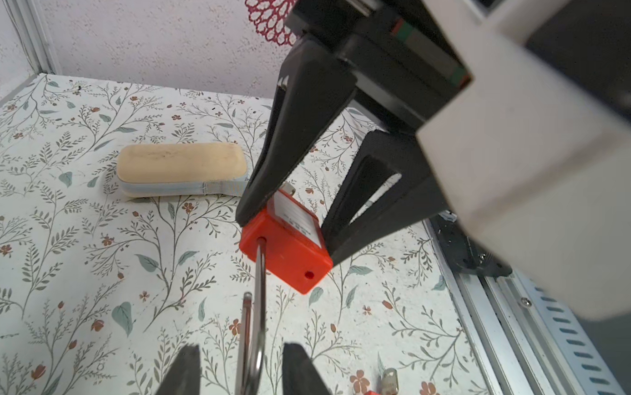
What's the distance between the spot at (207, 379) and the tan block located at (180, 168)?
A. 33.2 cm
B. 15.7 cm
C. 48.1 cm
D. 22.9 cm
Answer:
D
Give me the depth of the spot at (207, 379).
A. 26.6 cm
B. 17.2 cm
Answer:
A
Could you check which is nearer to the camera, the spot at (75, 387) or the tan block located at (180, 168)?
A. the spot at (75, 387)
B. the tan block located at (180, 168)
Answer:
A
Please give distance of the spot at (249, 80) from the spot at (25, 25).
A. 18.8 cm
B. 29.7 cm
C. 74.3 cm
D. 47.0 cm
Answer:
D
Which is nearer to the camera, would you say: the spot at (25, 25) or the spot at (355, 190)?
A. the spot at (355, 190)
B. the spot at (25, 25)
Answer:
A
